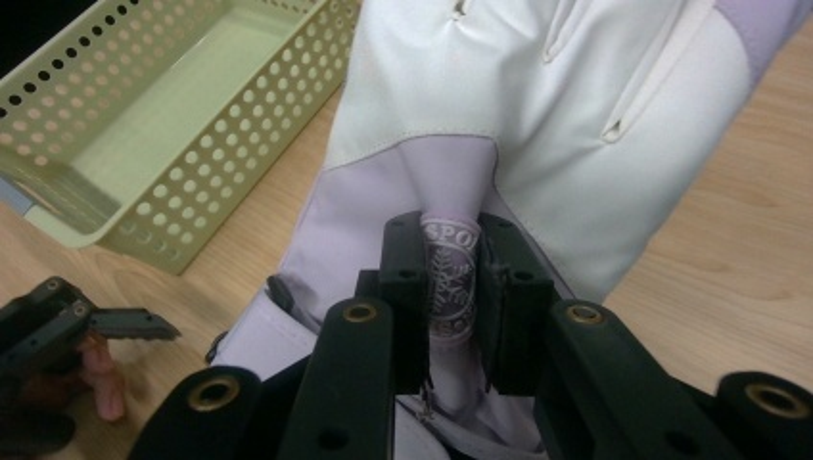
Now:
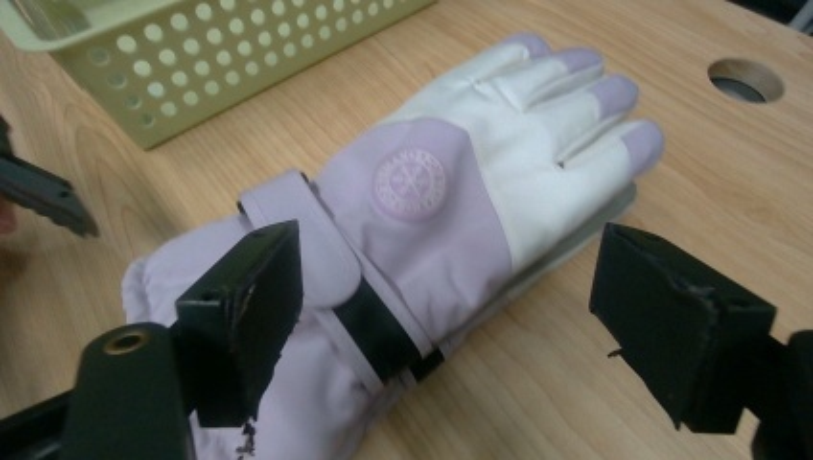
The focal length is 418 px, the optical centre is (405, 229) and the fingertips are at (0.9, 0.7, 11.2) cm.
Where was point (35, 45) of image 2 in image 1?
[83, 240]
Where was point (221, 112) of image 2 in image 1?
[225, 220]
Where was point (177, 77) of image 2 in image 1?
[186, 212]
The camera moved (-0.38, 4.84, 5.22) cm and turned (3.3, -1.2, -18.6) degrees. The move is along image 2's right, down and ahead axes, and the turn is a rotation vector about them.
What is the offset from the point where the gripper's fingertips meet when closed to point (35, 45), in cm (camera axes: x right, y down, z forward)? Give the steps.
In image 1: (83, 240)
Lens distortion: small
Without the rotation = (83, 240) rotated by (-3.3, 1.2, 18.6) degrees = (107, 163)
Disparity in y = 163 − 45 = 118 px
Pixels from centre = 163 − 229 = -66 px
Depth = (focal length × move down − pixels from centre × move ahead) / disparity = (418 × 4.84 − (-66) × 5.22) / 118 = (2023.12 − (-344.52)) / 118 = 2367.64 / 118 = 20.1 cm
Right of the camera = (x − centre x) × depth / focal length = (35 − 405) × 20.1 / 418 = -17.8 cm
Down from the camera = (y − centre y) × depth / focal length = (45 − 229) × 20.1 / 418 = -8.8 cm
From the fingertips = (right, down, depth) − fingertips = (-17.8, -8.8, 20.1) − (0.9, 0.7, 11.2) = (-18.7, -9.5, 8.9) cm
Between the fingers? no
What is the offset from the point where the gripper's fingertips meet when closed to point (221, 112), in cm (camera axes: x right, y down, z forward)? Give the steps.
In image 1: (225, 220)
Lens distortion: small
Without the rotation = (225, 220) rotated by (-3.3, 1.2, 18.6) degrees = (244, 189)
Disparity in y = 189 − 112 = 77 px
Pixels from centre = 189 − 229 = -40 px
Depth = (focal length × move down − pixels from centre × move ahead) / disparity = (418 × 4.84 − (-40) × 5.22) / 77 = (2023.12 − (-208.8)) / 77 = 2231.92 / 77 = 29.0 cm
Right of the camera ≈ -12.9 cm
Down from the camera ≈ -8.2 cm
From the fingertips = (right, down, depth) − fingertips = (-12.9, -8.2, 29.0) − (0.9, 0.7, 11.2) = (-13.8, -8.9, 17.8) cm
Between the fingers? no
